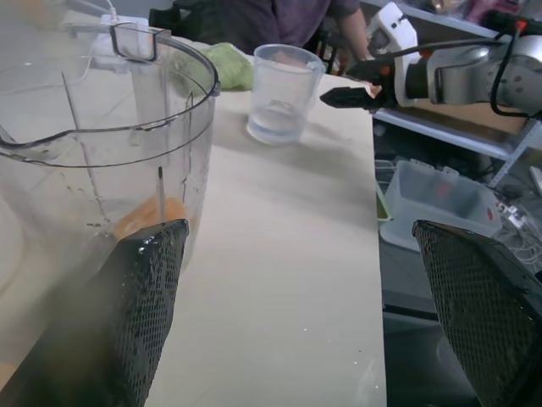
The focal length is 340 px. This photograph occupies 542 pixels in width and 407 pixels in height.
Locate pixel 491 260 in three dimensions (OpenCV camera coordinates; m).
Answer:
(0.045, 0.011, 0.068)

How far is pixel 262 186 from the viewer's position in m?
0.395

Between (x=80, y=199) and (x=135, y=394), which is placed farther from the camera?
(x=80, y=199)

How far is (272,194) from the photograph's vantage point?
387 millimetres

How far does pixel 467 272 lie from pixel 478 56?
0.367 m

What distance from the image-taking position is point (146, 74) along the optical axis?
0.228m

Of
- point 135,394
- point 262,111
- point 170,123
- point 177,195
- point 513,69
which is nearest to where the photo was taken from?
point 135,394

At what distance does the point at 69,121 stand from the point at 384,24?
1.096ft

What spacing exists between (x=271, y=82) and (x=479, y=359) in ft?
1.271

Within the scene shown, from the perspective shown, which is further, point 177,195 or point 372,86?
point 372,86

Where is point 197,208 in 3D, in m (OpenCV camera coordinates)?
(-0.053, 0.002, 0.238)

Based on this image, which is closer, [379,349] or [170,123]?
[170,123]

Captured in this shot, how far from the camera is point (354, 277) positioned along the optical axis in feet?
1.047

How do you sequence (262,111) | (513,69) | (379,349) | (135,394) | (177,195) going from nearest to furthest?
(135,394)
(177,195)
(379,349)
(513,69)
(262,111)

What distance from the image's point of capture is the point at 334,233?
1.175 ft

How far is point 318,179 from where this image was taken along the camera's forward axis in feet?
1.389

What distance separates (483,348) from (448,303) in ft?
0.047

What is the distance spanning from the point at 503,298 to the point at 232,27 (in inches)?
39.69

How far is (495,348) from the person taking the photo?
0.064 metres

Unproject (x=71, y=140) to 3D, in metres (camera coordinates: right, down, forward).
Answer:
(-0.078, -0.025, 0.129)

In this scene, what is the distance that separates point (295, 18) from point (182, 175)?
0.882m

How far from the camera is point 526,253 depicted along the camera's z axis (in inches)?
50.03

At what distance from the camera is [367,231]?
37.0cm
